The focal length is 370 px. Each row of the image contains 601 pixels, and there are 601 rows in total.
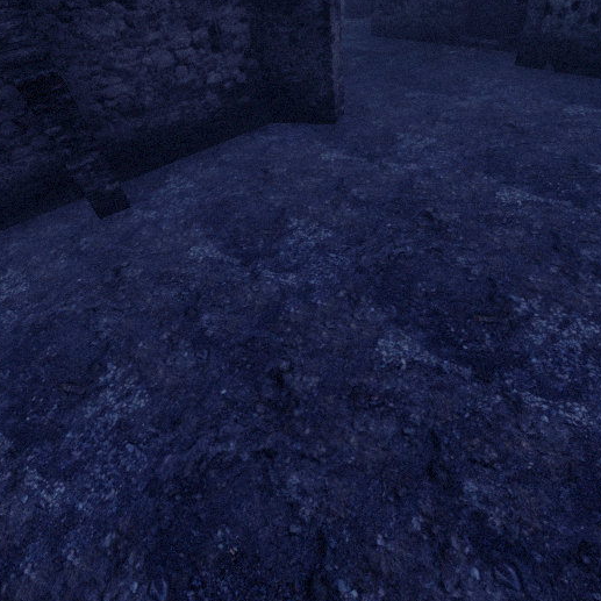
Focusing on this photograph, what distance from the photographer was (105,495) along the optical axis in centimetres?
331

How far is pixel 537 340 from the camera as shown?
3.77 meters

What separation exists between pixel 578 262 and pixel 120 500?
5.48 metres

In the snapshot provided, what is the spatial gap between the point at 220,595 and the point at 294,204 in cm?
519

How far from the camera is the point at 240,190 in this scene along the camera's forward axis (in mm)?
6840

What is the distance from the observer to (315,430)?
345cm

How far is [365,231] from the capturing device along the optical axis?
17.8 feet

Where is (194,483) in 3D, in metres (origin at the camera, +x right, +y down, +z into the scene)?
(-0.94, 1.61, 3.28)

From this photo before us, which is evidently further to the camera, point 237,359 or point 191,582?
point 237,359

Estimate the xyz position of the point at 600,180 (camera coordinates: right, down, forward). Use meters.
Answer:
(4.38, -1.75, 5.46)

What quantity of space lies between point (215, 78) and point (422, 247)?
19.1 ft

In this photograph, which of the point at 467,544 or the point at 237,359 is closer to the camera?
the point at 467,544

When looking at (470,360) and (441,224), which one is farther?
(441,224)

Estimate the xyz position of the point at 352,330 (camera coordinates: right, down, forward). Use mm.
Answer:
(587, 342, 4195)

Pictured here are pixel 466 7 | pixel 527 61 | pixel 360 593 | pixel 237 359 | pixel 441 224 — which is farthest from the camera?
pixel 466 7

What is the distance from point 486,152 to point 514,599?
633cm

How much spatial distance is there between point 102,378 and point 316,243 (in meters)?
3.24

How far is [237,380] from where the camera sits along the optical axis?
3.96 meters

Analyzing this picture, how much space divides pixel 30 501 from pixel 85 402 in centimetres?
99

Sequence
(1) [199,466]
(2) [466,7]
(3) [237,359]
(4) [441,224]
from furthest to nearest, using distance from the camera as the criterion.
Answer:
(2) [466,7] → (4) [441,224] → (3) [237,359] → (1) [199,466]

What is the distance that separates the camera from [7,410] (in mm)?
4120

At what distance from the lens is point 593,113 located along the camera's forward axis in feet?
22.7

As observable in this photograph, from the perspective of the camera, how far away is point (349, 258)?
5067 mm
